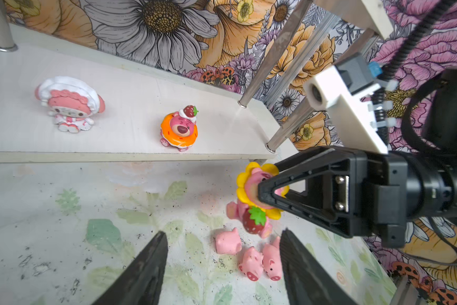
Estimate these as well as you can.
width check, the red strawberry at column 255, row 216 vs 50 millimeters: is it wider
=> No.
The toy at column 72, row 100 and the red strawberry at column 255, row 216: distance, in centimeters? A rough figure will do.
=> I'd say 22 centimeters.
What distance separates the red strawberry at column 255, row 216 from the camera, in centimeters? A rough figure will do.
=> Close to 16 centimeters.
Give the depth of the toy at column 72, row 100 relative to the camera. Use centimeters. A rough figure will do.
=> About 19 centimeters.
